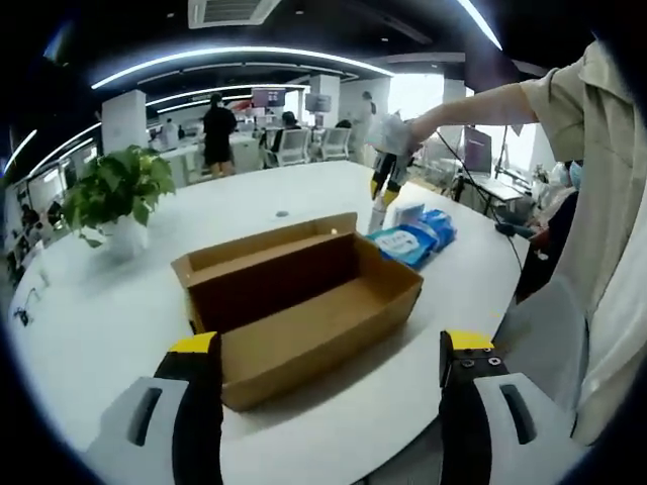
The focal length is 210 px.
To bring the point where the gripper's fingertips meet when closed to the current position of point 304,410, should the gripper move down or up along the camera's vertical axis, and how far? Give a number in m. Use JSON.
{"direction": "down", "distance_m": 0.151}

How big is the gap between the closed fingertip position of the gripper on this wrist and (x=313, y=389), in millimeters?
166

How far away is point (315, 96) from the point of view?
122.82 inches

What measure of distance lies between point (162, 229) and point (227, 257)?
35.2 centimetres

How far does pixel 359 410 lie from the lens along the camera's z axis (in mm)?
194

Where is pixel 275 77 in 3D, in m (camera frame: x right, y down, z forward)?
(-1.729, -5.050, 5.019)

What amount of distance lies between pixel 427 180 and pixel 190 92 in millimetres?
6429

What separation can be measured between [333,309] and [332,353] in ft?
0.40

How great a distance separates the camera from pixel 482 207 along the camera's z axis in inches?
66.77

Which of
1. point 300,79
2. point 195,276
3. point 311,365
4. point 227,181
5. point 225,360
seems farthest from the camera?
point 300,79

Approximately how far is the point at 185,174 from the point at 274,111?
181.1cm

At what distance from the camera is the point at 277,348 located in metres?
0.27

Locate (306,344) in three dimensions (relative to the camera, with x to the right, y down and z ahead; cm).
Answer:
(-3.5, 14.5, 27.5)

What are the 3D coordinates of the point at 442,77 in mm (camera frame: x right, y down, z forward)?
(2650, -3908, 3464)

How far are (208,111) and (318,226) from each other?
2.61m

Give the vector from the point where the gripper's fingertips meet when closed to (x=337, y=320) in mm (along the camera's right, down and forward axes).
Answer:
(11, 73, 190)

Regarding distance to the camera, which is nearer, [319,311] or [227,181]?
[319,311]

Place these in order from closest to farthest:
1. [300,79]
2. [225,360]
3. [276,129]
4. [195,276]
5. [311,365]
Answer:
[311,365], [225,360], [195,276], [276,129], [300,79]

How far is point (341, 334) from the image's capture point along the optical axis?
0.20 m

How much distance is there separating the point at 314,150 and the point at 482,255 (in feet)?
10.52

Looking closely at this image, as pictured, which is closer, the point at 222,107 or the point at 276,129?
the point at 222,107

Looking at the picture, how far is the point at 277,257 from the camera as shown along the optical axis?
0.30 metres

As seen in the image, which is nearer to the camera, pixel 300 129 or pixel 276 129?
pixel 300 129

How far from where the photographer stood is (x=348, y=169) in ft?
3.71

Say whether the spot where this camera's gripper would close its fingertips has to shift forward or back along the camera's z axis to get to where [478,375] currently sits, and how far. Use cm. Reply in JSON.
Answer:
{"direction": "back", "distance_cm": 6.6}

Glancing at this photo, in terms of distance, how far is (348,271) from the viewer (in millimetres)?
397

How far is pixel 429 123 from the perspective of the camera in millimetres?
337
